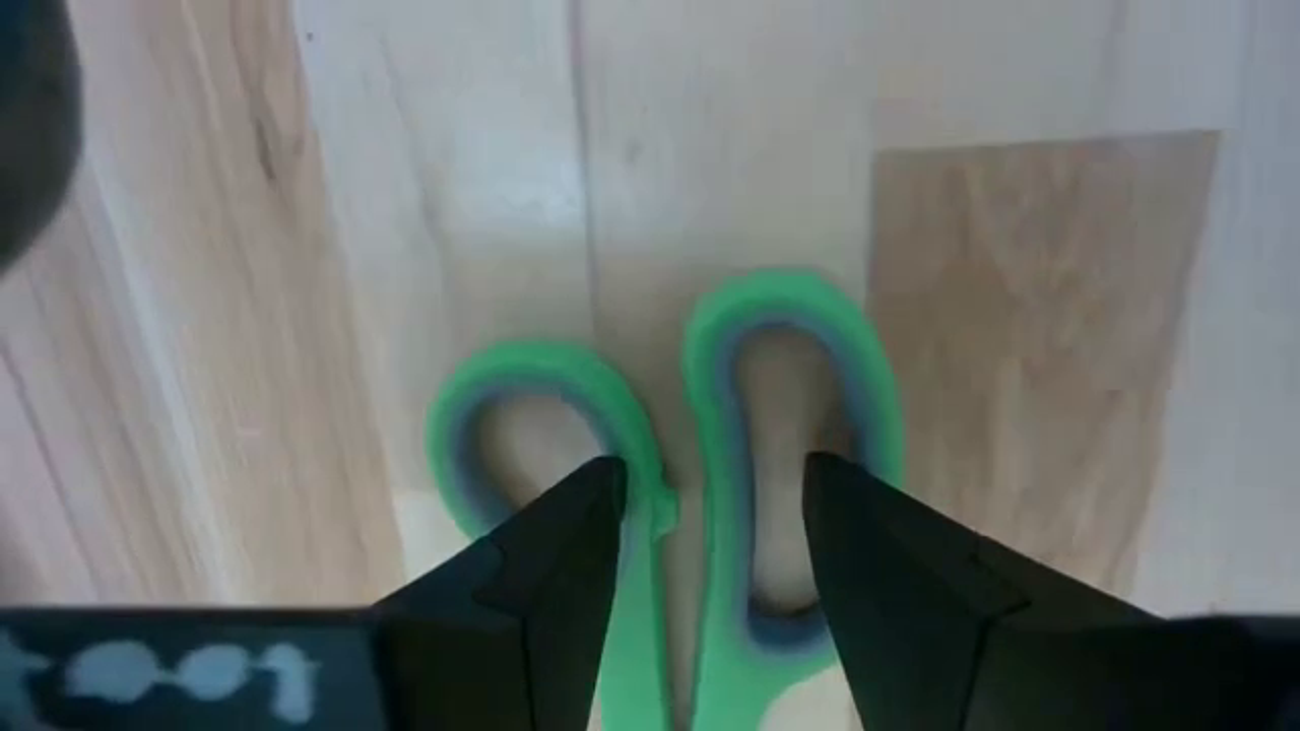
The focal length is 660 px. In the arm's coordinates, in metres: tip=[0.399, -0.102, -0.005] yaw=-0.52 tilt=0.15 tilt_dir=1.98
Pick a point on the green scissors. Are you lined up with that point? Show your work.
Green scissors: at (760, 650)
Spot straight below the gripper: (716, 484)
Gap right in the picture ≈ 0.009 m
Gap up in the picture ≈ -0.033 m
Picture right, in the arm's axes = (cos(yaw), sin(yaw)) = (cos(-0.52), sin(-0.52)) = (0.868, -0.497)
Picture up, in the arm's axes = (-sin(yaw), cos(yaw)) = (0.497, 0.868)
Move = gap right · picture right + gap up · picture up = 0.009 · (0.868, -0.497) + (-0.033) · (0.497, 0.868) = (-0.009, -0.033) m
New position = tip + move = (0.399, -0.102) + (-0.009, -0.033) = (0.390, -0.135) m
Distance to move = √((-0.009)² + (-0.033)²) = 0.034 m
Lined up (within 0.02 m)? 0.034 ≥ 0.02, so no
